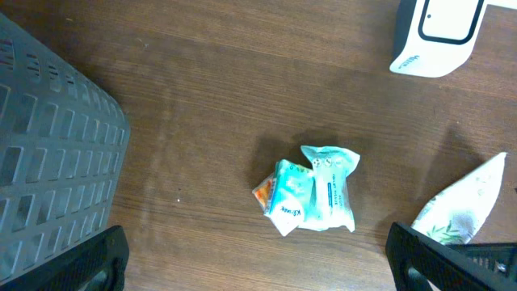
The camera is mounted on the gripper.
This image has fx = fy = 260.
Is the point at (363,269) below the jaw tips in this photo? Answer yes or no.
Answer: Yes.
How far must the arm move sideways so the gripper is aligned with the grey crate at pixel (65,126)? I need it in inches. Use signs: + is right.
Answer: -6.7
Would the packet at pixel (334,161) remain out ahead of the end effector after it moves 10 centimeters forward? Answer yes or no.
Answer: Yes.
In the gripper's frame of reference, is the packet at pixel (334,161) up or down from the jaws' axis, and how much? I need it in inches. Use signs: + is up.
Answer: -4.0
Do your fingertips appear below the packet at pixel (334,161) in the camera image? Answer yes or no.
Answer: Yes.
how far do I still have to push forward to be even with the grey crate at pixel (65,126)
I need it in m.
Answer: 0.141
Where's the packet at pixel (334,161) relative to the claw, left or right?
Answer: right
